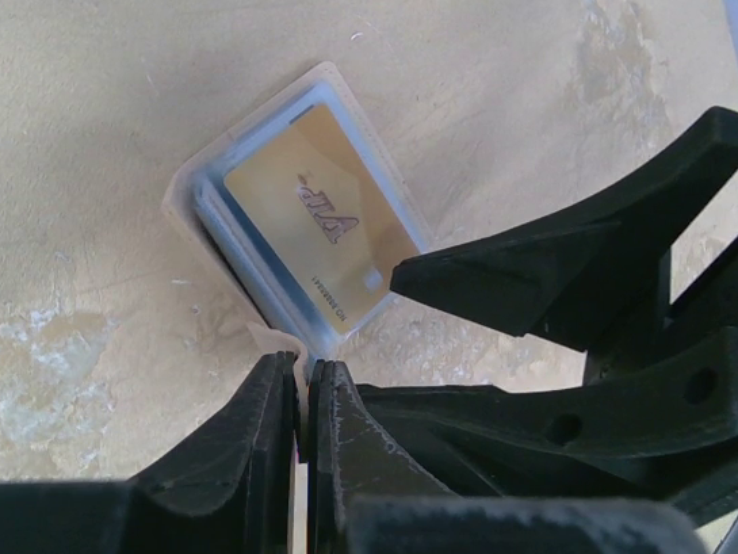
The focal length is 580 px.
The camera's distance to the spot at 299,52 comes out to 10.0 in.
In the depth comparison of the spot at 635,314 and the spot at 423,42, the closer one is the spot at 635,314.
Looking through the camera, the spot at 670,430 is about 4.5 in away.
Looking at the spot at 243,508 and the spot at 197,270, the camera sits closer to the spot at 243,508.
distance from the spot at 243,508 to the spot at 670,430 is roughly 3.5 in
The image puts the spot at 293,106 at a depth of 9.5 in.
